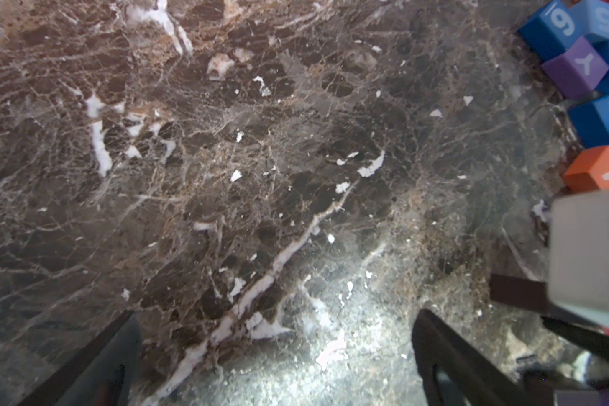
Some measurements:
<question>I need the distance between the fingertips and the block located at [604, 119]. [centimeters] No need to be exact.</question>
<answer>25 centimetres</answer>
